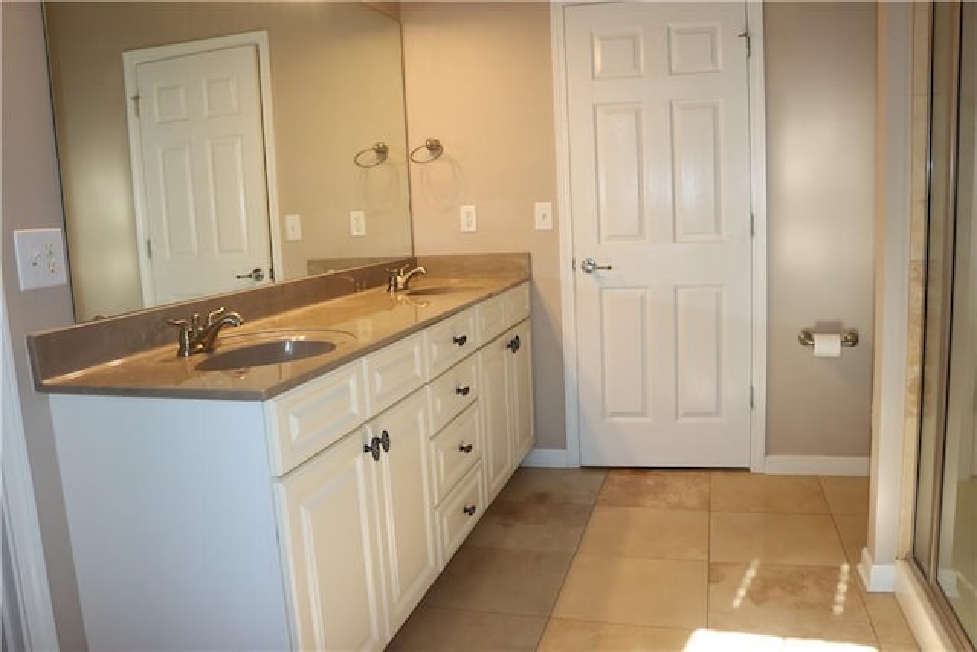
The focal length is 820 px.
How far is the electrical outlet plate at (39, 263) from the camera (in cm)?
165.8
